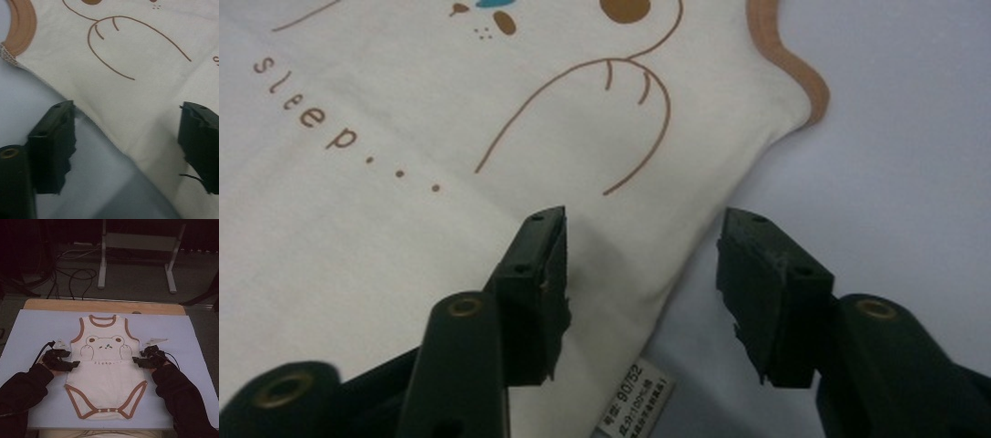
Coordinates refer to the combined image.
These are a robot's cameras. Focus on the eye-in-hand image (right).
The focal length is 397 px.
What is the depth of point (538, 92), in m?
0.14
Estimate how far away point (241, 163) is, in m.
0.13
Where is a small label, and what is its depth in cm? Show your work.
Location: (637, 401)
Edge pixels: (618, 392), (657, 415)
Apparent span = √((657 - 618)² + (415 - 392)²) = 45 px
Real span ≈ 1.1 cm
Distance from the camera = focal length × real span / apparent span = 397 × 1.1 / 45 = 9.7 cm
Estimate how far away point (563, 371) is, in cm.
9.9
